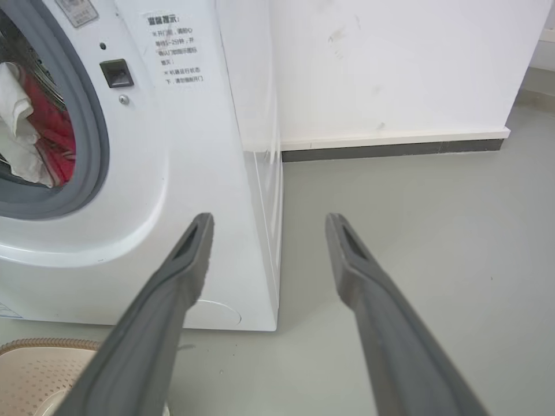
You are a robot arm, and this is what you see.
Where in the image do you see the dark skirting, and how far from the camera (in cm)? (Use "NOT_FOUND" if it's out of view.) (393, 148), 91 cm
